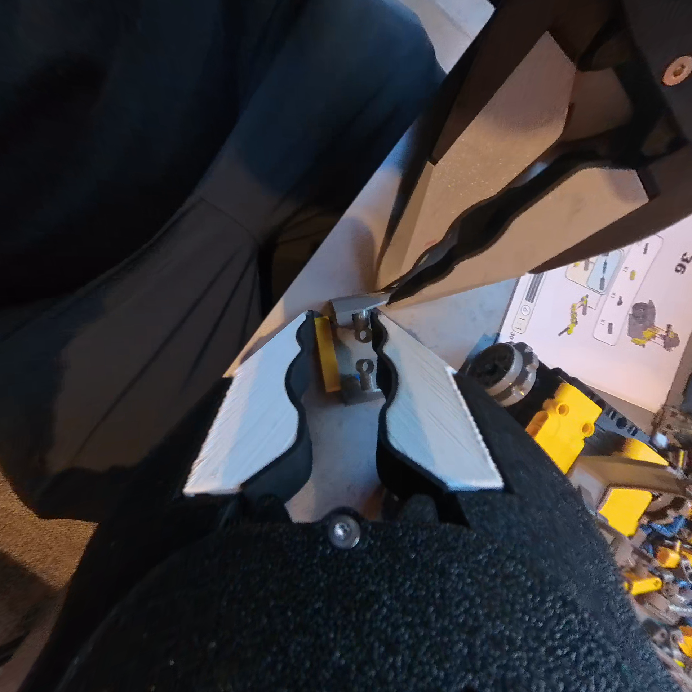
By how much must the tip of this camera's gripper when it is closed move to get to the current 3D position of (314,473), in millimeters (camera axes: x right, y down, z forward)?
(-17, 84, 6)

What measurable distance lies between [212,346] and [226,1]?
243mm

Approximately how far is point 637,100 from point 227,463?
156 mm

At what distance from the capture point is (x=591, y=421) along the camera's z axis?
137 mm

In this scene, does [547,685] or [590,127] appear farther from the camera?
[590,127]

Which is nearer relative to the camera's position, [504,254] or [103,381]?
[504,254]

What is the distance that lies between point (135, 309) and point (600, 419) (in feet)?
1.019

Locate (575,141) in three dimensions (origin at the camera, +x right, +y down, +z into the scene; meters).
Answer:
(0.080, -0.072, 0.102)

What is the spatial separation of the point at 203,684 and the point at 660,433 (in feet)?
0.880

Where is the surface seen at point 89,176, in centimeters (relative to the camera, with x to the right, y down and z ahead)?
(-13.3, -8.8, 15.1)

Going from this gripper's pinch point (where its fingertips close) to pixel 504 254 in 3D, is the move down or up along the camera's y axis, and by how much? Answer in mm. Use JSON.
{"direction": "up", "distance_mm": 23}

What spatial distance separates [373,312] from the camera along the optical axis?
0.141m

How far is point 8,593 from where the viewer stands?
2.387ft

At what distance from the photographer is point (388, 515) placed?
0.477 feet

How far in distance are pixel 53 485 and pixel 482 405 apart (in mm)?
324

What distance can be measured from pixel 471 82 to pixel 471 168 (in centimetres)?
2.3

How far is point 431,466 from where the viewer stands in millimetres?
67

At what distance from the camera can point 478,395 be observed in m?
0.087

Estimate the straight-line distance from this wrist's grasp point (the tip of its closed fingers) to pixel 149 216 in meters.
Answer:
0.167

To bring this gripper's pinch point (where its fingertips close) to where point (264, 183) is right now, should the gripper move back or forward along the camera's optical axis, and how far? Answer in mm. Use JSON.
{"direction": "forward", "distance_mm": 97}

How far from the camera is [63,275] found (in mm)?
190

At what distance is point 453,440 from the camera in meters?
0.074

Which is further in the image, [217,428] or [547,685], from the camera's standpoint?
[217,428]

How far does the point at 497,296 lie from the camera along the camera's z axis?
170mm

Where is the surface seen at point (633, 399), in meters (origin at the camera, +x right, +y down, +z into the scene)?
(0.184, 0.034, 0.186)

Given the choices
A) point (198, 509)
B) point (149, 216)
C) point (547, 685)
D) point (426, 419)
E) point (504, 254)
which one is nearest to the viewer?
point (547, 685)

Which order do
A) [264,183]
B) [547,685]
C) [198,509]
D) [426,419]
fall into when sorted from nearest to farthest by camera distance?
1. [547,685]
2. [198,509]
3. [426,419]
4. [264,183]
